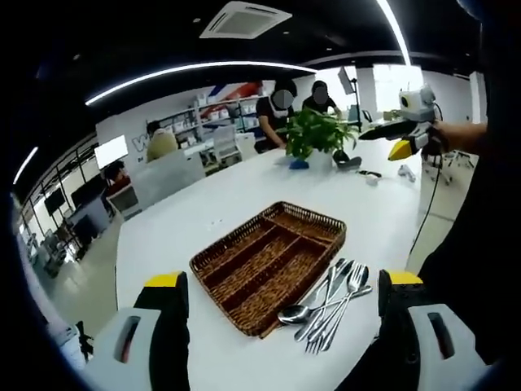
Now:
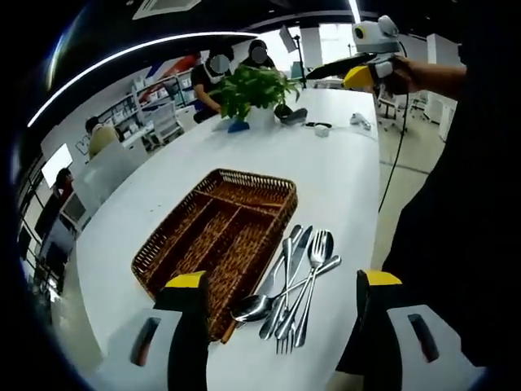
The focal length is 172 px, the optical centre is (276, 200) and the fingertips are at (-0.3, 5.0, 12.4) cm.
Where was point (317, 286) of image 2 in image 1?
[349, 306]
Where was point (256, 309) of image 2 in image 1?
[298, 315]
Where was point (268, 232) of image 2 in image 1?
[320, 259]
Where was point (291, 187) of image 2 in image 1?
[342, 227]
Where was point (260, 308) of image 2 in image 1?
[302, 315]
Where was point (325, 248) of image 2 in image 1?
[361, 278]
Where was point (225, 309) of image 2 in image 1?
[273, 311]
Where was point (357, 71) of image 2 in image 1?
[400, 146]
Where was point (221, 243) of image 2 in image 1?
[278, 261]
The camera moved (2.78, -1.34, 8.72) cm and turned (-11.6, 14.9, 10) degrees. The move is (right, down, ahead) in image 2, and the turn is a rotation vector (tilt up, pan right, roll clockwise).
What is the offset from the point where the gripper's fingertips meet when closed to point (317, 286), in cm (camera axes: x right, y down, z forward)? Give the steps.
Same point in image 1: (349, 306)
Lens distortion: too large to triangulate
Depth by eye ≈ 24.9 cm
Right of the camera ≈ 6.6 cm
Down from the camera ≈ 14.0 cm
Offset = (right, down, depth) − fingertips = (6.6, 14.0, 24.9) − (-0.3, 5.0, 12.4) = (6.9, 9.0, 12.5) cm
Would closing now pinch that exact spot? no
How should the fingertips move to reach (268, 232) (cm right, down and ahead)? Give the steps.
Same point in image 1: (320, 259)
Lens distortion: too large to triangulate
Depth by eye ≈ 28.2 cm
Right of the camera = (x − centre x) × depth ÷ focal length = (268 − 276) × 28.2 ÷ 172 = -1.3 cm
Down from the camera = (y − centre y) × depth ÷ focal length = (232 − 200) × 28.2 ÷ 172 = 5.2 cm
Offset = (right, down, depth) − fingertips = (-1.3, 5.2, 28.2) − (-0.3, 5.0, 12.4) = (-1.0, 0.2, 15.8) cm
Would closing now pinch that exact spot? no
